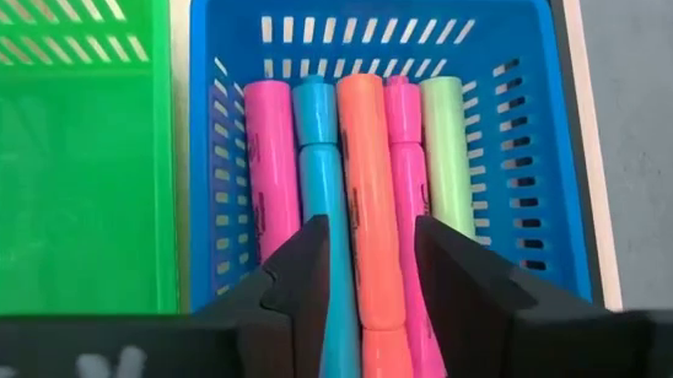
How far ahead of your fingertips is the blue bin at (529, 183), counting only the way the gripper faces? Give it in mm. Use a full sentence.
The forward distance from the fingertips along the tool axis to the blue bin at (529, 183) is 28 millimetres.
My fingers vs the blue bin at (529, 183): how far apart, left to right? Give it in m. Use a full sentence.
The side-to-side move that centers the gripper on the blue bin at (529, 183) is 0.06 metres to the right.
